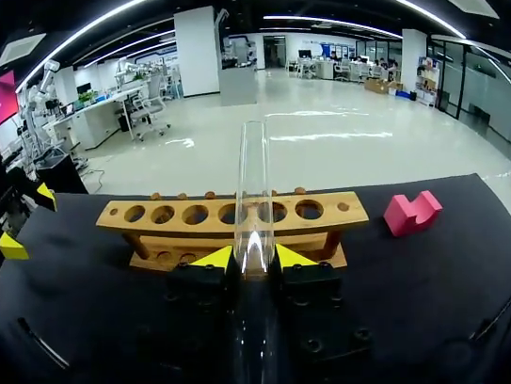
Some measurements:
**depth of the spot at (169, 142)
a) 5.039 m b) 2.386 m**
b) 2.386 m

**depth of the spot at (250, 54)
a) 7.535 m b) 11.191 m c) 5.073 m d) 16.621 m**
c) 5.073 m

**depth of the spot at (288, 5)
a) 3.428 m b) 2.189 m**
a) 3.428 m

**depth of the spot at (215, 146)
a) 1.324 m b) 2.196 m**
b) 2.196 m

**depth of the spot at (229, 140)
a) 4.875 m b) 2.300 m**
b) 2.300 m

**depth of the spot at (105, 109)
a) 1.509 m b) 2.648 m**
b) 2.648 m

